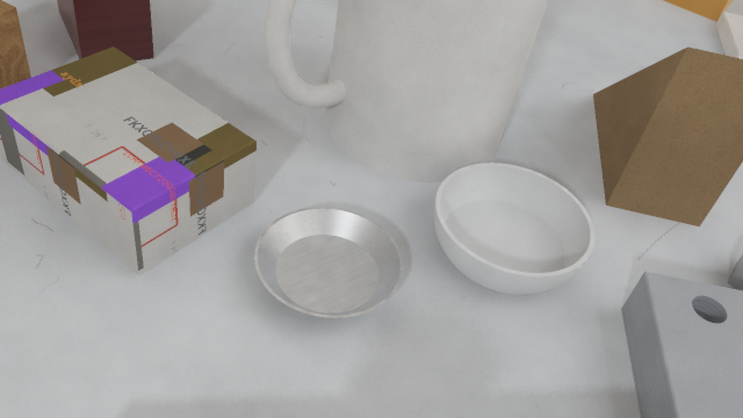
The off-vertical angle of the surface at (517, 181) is 12°.
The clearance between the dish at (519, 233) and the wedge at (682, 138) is 3 centimetres.
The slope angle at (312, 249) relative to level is 0°.
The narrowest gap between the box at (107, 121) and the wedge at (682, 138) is 16 centimetres.
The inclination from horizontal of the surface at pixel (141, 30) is 90°.
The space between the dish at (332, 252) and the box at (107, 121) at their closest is 2 centimetres.
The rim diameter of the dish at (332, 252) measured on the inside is 5 centimetres.
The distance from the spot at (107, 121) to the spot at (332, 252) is 10 centimetres.
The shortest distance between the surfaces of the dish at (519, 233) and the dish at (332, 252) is 2 centimetres.
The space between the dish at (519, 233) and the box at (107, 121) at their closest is 7 centimetres.
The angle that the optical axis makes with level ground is 43°.
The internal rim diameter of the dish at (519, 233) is 6 centimetres.
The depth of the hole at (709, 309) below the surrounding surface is 1 centimetre.
